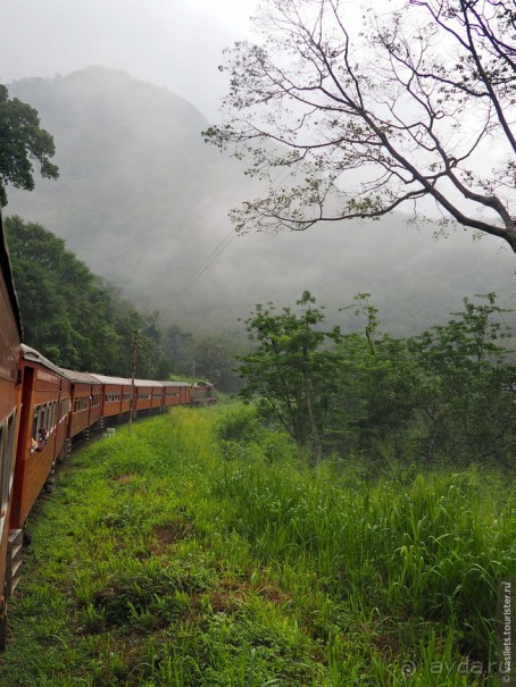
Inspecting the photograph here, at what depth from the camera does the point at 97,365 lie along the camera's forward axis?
4025cm

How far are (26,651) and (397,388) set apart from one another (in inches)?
522

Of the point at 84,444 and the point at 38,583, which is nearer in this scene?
the point at 38,583

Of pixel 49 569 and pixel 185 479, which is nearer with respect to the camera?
pixel 49 569

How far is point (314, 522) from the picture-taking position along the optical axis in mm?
5781

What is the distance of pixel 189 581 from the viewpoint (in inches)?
187

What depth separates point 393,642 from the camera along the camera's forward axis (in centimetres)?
392

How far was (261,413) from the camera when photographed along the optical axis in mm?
17266

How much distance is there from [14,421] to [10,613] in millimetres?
1961

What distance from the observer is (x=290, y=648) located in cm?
362

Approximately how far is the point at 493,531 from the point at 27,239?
42.9 meters

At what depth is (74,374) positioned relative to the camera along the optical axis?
13547 millimetres

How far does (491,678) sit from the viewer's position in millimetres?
3254

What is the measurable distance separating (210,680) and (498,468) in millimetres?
10354

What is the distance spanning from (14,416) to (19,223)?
41174 millimetres

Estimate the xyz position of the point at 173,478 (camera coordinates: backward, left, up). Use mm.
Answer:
(-9594, 1709, -2729)

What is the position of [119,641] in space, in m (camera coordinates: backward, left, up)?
(-4.14, 1.20, -2.59)

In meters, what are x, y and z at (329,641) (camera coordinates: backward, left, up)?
(-3.68, -0.55, -2.31)

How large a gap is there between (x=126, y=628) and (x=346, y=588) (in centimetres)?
208

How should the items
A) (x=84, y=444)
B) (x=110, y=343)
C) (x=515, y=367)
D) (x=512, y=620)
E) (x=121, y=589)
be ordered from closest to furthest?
(x=512, y=620), (x=121, y=589), (x=515, y=367), (x=84, y=444), (x=110, y=343)

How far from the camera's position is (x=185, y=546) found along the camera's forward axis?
222 inches

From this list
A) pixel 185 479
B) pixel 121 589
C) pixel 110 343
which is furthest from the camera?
pixel 110 343

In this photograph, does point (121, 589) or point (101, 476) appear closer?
point (121, 589)
